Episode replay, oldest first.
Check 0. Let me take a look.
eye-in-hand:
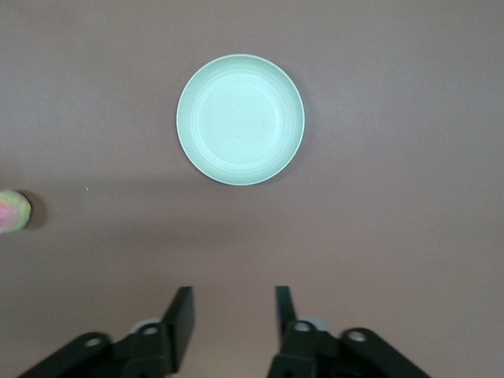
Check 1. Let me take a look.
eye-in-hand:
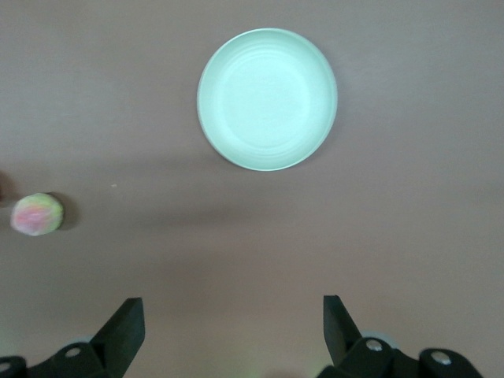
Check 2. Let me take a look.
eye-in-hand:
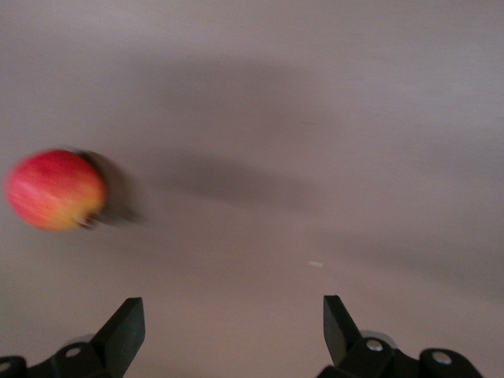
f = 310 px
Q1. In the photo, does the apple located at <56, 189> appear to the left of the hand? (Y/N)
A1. Y.

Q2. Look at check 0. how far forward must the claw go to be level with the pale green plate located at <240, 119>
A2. Depth-wise, along the approach, the pale green plate located at <240, 119> lies in front of the fingers by 0.403 m.

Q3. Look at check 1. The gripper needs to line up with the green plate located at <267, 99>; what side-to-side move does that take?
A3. Relative to the jaws, the side-to-side position of the green plate located at <267, 99> is 0.038 m to the right.

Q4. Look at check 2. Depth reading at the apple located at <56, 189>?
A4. The z-distance from the camera to the apple located at <56, 189> is 0.267 m.

